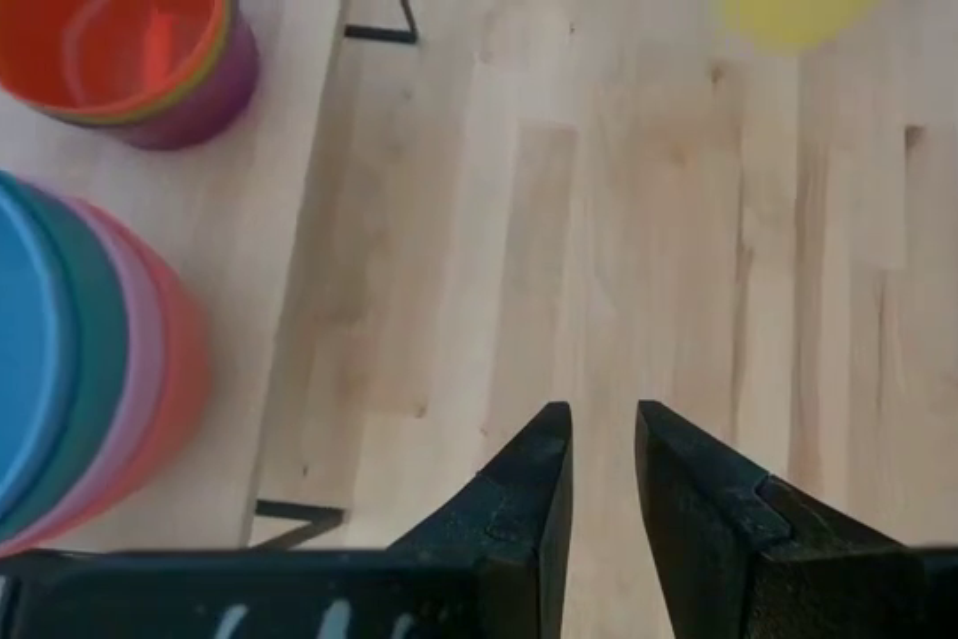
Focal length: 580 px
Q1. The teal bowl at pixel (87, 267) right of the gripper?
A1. no

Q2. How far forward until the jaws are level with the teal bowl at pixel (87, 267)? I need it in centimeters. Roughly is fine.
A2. about 10 centimeters

